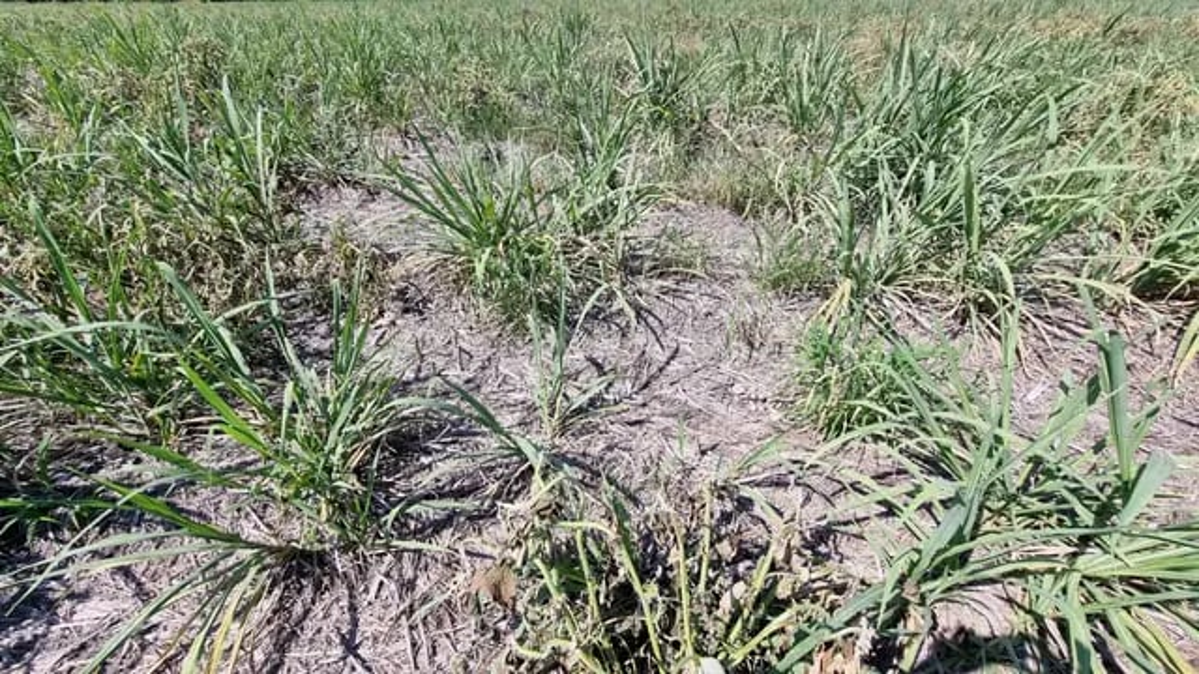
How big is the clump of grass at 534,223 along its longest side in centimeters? About 85 centimeters
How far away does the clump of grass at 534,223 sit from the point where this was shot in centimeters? About 221 centimeters
